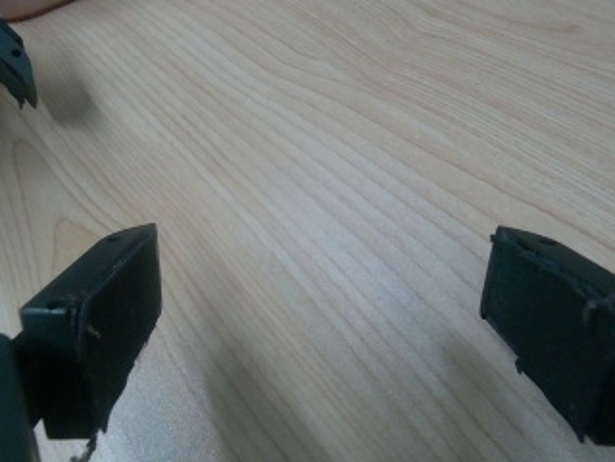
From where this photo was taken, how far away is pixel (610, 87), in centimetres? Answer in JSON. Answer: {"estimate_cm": 16.9}
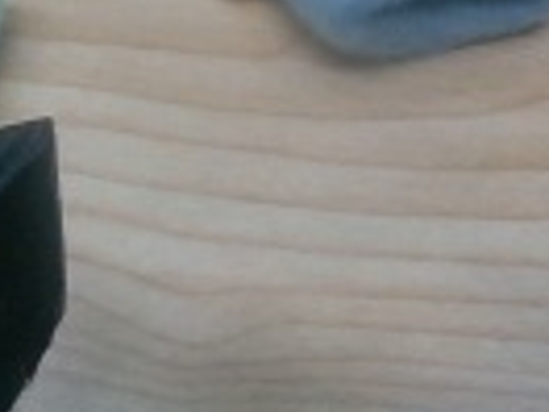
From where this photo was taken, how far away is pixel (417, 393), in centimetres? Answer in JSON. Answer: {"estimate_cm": 13.2}
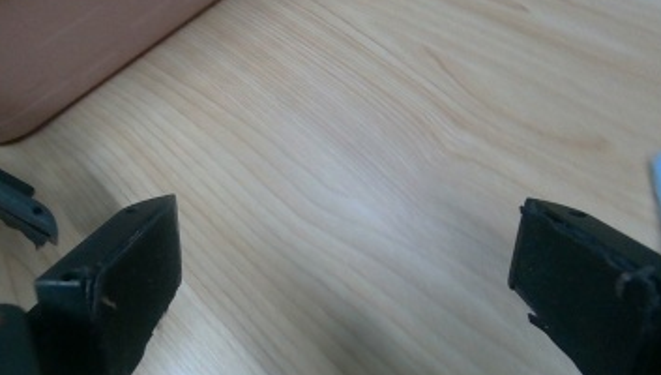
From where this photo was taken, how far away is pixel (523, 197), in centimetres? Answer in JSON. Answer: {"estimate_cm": 17.7}
